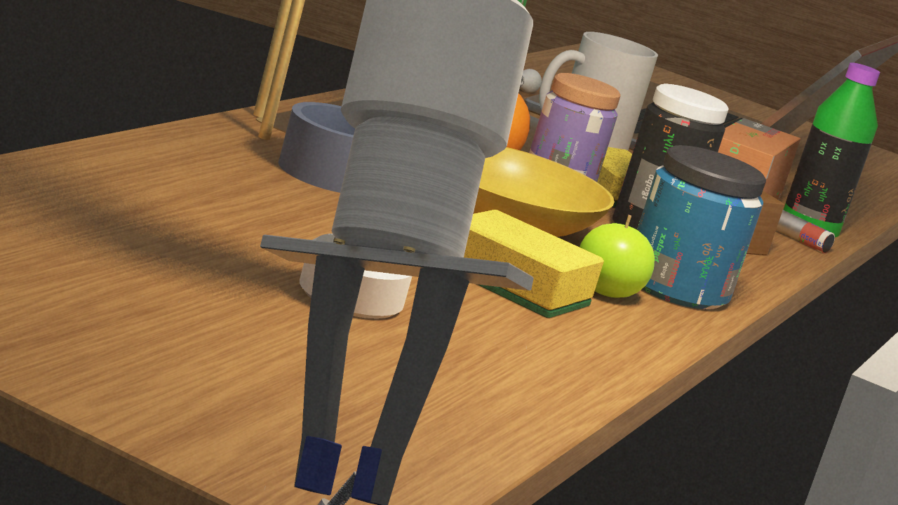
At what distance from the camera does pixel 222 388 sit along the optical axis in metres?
1.129

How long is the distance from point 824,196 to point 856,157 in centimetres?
4.8

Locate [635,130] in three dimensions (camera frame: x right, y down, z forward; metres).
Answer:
(0.195, -0.128, 2.007)

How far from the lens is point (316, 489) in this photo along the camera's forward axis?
2.564 ft

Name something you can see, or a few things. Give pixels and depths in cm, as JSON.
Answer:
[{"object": "bolt", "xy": [342, 493], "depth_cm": 77.9}]

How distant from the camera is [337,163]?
5.093ft

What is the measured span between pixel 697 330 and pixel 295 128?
1.204 ft

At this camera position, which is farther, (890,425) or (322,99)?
(322,99)

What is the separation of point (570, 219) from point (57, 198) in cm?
41.7

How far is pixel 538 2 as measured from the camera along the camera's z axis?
15.829 ft

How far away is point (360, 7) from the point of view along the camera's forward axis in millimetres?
4861

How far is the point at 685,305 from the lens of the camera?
1523mm

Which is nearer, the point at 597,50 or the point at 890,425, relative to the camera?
the point at 890,425

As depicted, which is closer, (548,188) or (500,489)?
(500,489)

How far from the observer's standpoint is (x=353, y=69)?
2.624 feet

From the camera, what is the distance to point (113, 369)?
3.648 ft

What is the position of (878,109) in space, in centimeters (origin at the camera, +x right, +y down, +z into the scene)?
(108.6, -36.3, 484.1)

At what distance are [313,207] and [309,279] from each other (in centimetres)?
20.6
